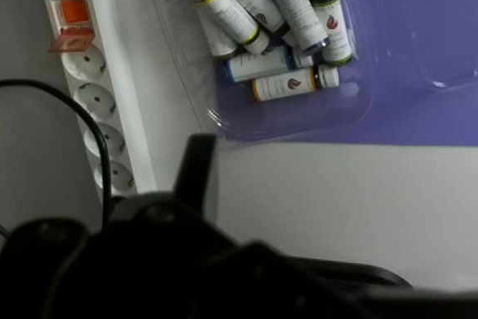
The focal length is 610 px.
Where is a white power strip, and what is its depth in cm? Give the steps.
Position in the image: (99, 78)
Opposite edges: (67, 83), (131, 69)
Apparent size = √((131 − 67)² + (83 − 69)²) = 66 px
Real size ≈ 5.8 cm
Distance = focal length × real size / apparent size = 610 × 5.8 / 66 = 53.6 cm
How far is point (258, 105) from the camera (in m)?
0.582
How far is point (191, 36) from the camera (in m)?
0.559
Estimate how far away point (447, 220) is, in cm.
61.5
